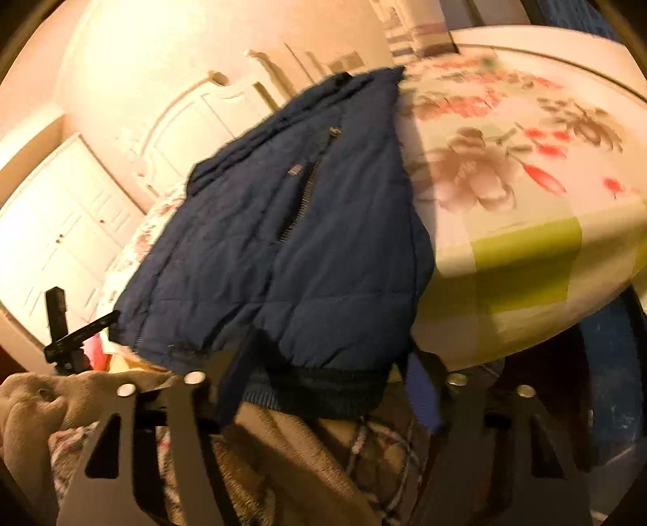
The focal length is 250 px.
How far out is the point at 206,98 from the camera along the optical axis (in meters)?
1.12

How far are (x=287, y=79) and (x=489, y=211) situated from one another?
1.40 m

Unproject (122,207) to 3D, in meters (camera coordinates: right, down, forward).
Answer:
(-2.041, -0.615, 1.843)

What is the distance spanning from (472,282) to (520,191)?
0.06 meters

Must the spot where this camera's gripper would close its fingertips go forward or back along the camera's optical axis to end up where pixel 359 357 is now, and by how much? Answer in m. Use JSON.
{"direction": "back", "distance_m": 0.035}

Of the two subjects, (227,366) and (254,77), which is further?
(254,77)

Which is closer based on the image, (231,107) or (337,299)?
(337,299)

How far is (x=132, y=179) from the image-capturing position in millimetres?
1757

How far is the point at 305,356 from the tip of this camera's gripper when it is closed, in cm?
2.8

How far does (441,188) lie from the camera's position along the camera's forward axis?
11.9 cm

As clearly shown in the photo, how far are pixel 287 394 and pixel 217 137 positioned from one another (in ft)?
5.50

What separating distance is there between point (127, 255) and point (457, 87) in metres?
0.78

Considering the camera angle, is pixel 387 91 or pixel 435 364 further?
pixel 387 91

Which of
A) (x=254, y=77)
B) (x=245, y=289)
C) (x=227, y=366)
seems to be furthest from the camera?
(x=254, y=77)

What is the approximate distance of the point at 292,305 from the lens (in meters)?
0.11

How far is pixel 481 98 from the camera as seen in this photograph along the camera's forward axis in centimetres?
16.3

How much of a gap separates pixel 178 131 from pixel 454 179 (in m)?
1.83

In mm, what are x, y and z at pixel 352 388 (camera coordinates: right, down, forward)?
(12, 51, 96)

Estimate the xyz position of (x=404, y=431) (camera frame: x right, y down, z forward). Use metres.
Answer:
(0.076, 0.154, 0.190)

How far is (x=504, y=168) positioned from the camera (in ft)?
0.34

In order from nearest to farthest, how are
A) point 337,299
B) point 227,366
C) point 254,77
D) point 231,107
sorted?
point 227,366 → point 337,299 → point 254,77 → point 231,107

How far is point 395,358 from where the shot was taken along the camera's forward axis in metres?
0.09

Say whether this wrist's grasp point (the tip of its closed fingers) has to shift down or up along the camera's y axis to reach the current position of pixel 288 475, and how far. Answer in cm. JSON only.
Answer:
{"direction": "down", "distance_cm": 12.2}

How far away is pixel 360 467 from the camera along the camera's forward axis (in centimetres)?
16.1

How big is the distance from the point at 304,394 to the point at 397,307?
57 millimetres

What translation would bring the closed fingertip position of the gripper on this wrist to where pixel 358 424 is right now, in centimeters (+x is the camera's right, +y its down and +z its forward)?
(3.0, 10.5, 6.3)

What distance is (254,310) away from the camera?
0.402ft
